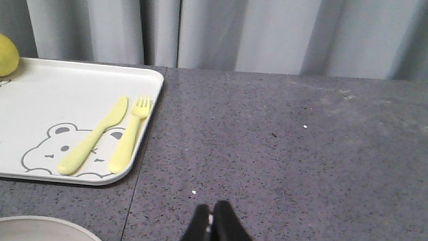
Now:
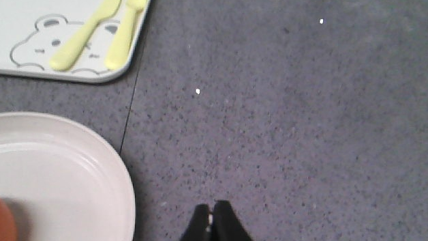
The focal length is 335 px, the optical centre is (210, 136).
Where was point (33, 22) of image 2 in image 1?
[46, 129]
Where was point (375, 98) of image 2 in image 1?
[361, 199]
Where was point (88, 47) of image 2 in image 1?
[94, 152]
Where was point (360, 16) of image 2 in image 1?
[340, 122]
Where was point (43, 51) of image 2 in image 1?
[52, 156]
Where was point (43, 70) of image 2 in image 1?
[50, 174]
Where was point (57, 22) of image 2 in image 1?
[68, 130]
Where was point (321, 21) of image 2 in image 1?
[305, 126]
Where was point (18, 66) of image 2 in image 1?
[28, 171]
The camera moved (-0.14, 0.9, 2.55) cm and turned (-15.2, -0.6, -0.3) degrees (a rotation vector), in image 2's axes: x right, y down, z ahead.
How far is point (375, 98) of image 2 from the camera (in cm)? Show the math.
In image 1: (361, 199)
Lens distortion: small
With the camera's turn undone = (361, 199) rotated by (15.2, 0.6, 0.3) degrees = (363, 110)
Parallax in x = 363 − 375 = -12 px
Pixels from centre = 363 − 210 = 153 px
Depth = (focal length × move right − pixels from centre × move ahead) / parallax = (335 × (-0.14) − 153 × 2.55) / (-12) = (-46.9 − 390.15) / (-12) = -437.05 / (-12) = 36.4 cm
